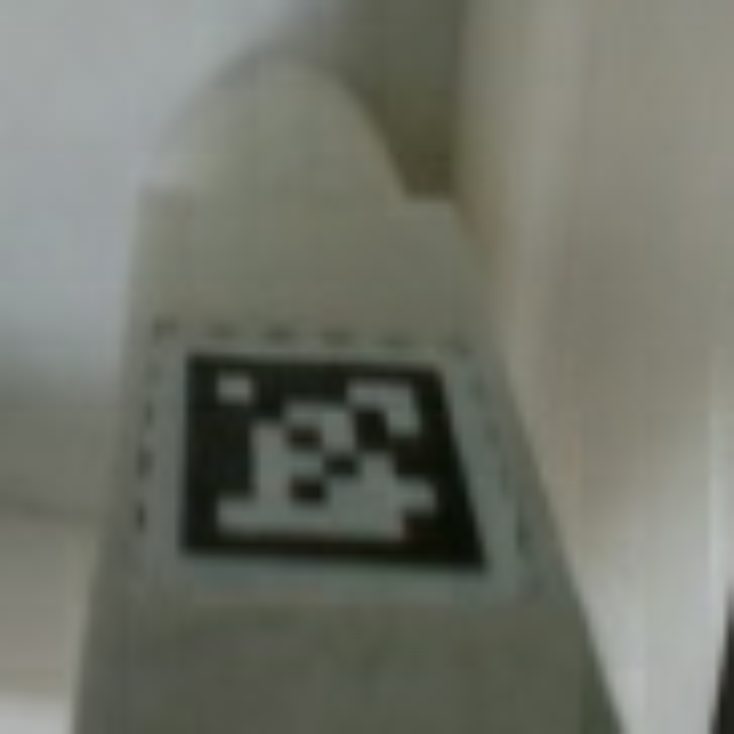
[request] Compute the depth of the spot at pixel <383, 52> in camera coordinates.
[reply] roughly 14.9 centimeters
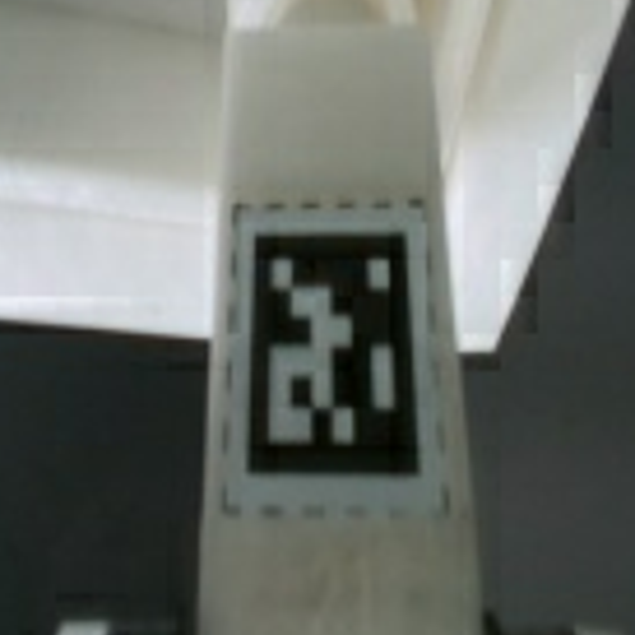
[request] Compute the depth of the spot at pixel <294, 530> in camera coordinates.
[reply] roughly 7.4 centimeters
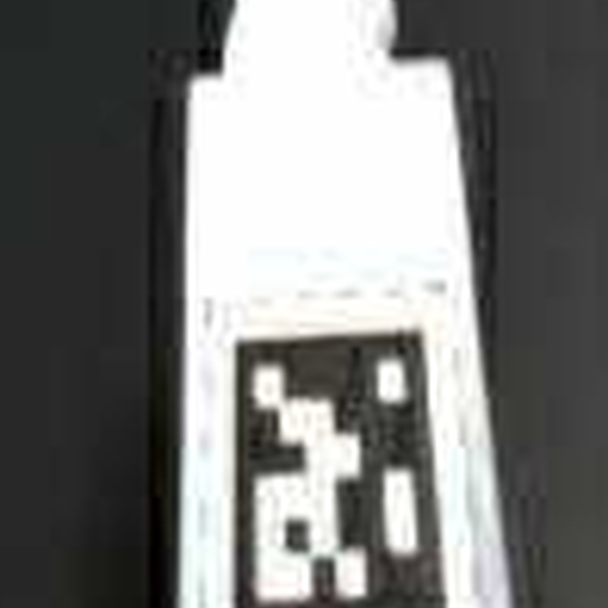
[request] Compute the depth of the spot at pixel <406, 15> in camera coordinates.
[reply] roughly 16.3 centimeters
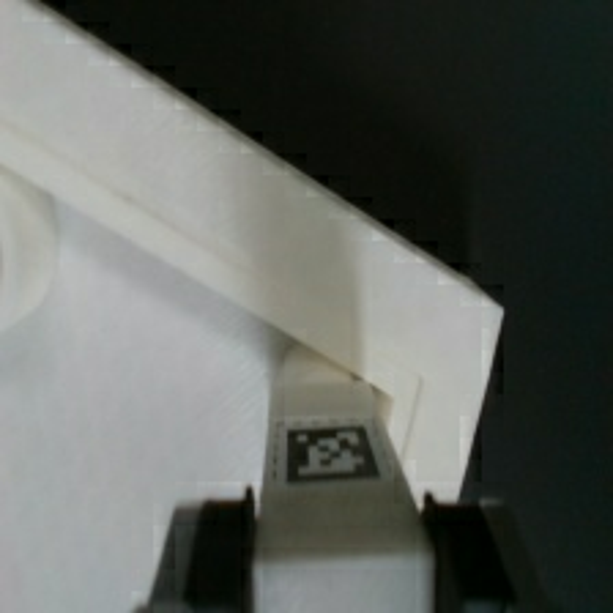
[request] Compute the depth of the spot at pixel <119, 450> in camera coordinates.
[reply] roughly 16.5 centimeters
